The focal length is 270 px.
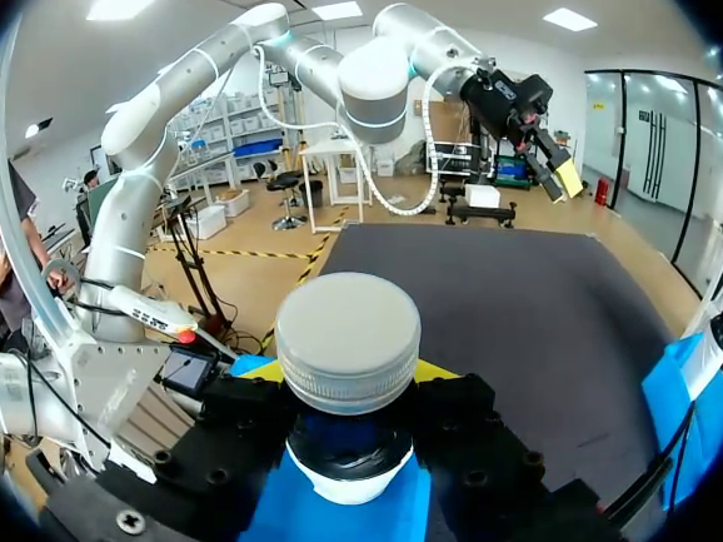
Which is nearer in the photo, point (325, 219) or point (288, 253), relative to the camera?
point (288, 253)

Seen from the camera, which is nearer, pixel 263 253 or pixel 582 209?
pixel 263 253

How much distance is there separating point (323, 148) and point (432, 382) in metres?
2.20

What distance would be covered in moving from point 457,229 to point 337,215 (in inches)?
84.34

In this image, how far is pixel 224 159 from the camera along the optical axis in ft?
9.11

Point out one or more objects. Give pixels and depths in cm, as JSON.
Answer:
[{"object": "bottle", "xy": [349, 336], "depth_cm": 7.4}]

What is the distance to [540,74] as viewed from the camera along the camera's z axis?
101.68 inches

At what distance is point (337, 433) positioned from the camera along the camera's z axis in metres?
0.08

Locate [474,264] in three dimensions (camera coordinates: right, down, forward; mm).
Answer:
(201, -10, 440)

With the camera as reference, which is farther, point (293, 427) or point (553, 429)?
point (553, 429)

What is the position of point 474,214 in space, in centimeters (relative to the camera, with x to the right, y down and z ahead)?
(101.9, -50.1, 219.4)

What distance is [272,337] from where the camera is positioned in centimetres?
131.8

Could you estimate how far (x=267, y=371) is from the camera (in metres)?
0.10

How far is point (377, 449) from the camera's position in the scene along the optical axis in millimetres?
82

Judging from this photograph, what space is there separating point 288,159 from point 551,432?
407.4 cm

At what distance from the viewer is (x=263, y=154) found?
3.75 meters

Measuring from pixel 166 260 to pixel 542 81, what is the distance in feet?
9.28

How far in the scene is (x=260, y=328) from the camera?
4.496ft
